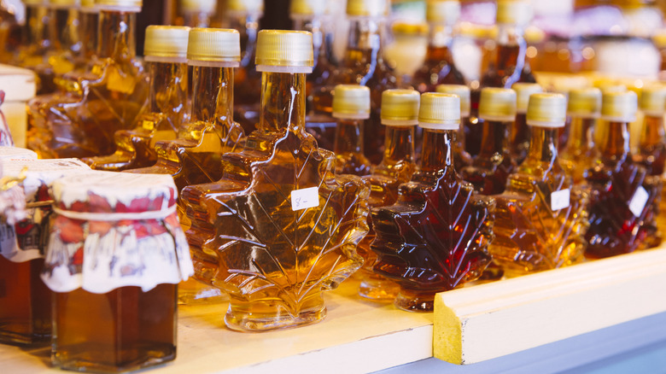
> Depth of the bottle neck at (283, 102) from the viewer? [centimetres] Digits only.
66.7
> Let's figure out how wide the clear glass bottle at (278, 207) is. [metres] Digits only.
0.107
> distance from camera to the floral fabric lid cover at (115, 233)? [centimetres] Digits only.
57.6
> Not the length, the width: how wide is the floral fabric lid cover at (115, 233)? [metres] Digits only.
0.067
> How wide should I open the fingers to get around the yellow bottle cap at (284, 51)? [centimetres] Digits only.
3.1
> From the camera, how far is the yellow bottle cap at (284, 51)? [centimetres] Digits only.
64.4
